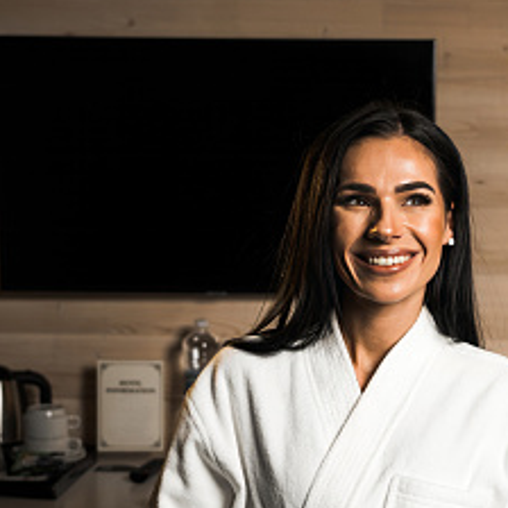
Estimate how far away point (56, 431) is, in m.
2.40
